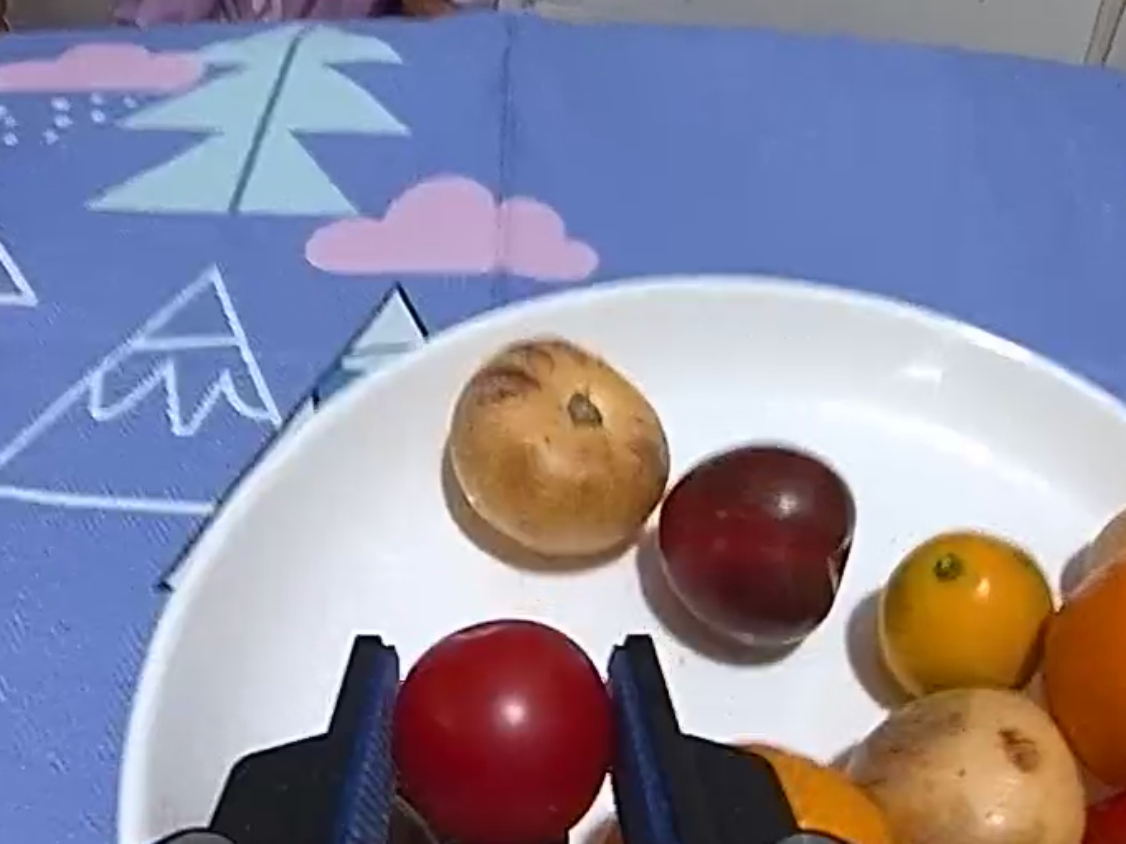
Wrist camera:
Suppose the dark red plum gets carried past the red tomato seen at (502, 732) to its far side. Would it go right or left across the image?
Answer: Left
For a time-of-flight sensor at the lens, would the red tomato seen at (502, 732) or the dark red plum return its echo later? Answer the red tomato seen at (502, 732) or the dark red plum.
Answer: The dark red plum
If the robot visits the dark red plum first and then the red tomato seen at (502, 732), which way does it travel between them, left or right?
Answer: Left
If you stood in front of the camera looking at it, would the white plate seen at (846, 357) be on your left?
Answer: Yes
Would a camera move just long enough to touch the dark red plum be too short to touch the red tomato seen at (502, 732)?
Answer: No
